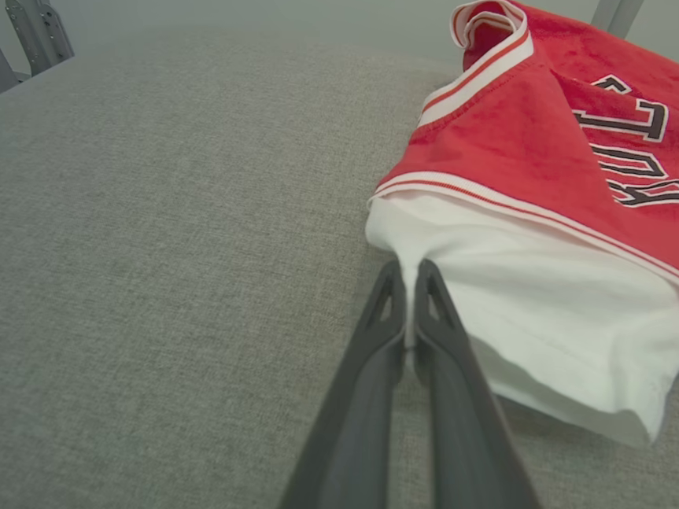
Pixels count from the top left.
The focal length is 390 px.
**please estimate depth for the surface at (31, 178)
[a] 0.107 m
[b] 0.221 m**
b

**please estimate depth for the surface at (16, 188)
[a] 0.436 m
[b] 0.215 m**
b

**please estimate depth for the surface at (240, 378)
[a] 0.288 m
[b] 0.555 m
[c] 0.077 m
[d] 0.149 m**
d

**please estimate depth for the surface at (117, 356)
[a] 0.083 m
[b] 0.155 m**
b

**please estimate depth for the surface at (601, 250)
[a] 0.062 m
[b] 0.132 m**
b

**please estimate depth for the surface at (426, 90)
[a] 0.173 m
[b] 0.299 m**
b

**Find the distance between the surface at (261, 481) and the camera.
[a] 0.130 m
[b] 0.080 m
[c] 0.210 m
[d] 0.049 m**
a

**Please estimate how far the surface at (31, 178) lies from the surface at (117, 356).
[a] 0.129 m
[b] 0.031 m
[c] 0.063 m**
a

